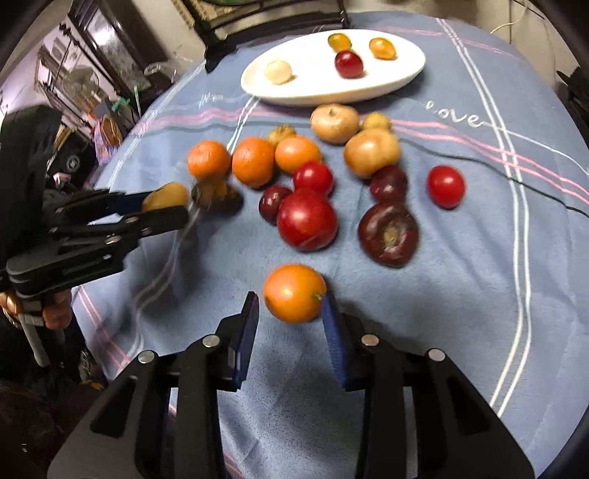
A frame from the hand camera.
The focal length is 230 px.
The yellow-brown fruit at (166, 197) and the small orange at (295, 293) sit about 119 mm from each other.
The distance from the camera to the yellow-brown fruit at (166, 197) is 151 mm.
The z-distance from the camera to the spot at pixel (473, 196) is 133 mm.
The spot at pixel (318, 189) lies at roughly 162 mm from the camera.
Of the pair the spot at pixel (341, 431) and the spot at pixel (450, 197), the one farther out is the spot at pixel (450, 197).
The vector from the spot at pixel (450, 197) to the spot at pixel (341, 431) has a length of 175 mm.
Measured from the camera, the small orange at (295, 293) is 121 mm away.
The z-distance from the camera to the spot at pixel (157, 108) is 398 mm.
